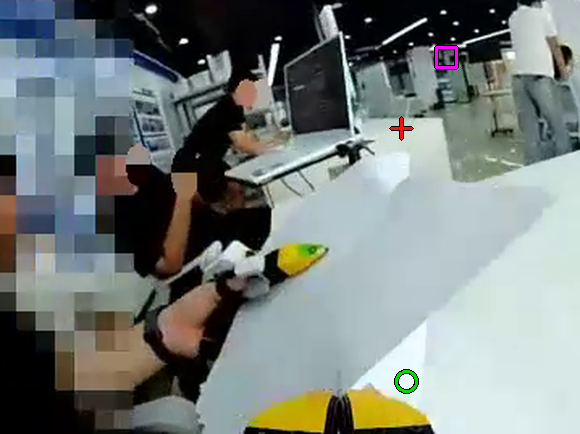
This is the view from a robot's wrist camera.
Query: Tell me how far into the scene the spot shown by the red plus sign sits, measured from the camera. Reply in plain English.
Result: The distance between the lens and the spot shown by the red plus sign is 2.03 m.
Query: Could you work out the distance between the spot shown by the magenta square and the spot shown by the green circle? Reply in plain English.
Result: The straight-line distance between the spot shown by the magenta square and the spot shown by the green circle is 5.61 m.
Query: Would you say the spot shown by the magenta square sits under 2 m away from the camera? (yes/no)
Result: No
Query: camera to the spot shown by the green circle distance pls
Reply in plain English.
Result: In camera coordinates, the spot shown by the green circle has a depth of 0.24 m.
